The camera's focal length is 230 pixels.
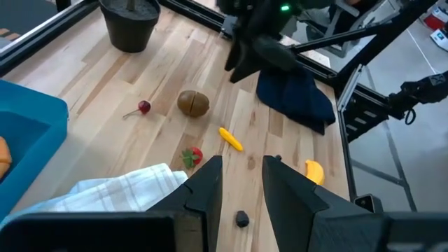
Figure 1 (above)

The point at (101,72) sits 18 in from the camera.
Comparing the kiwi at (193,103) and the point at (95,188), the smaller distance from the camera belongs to the point at (95,188).
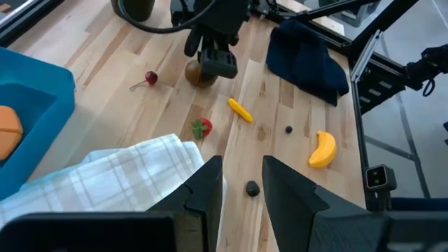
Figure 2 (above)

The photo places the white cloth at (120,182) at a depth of 12 in.
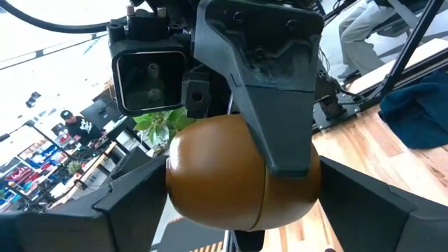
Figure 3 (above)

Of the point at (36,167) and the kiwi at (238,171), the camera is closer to the kiwi at (238,171).
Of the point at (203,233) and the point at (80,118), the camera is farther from the point at (80,118).
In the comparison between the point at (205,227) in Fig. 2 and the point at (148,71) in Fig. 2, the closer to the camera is the point at (205,227) in Fig. 2.
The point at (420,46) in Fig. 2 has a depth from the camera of 124 in.
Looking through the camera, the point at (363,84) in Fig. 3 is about 29 in away.
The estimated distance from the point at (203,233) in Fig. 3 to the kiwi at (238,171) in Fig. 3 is 86 in.
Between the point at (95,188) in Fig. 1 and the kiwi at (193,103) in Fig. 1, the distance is 9 in.
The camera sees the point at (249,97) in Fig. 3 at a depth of 3 in.
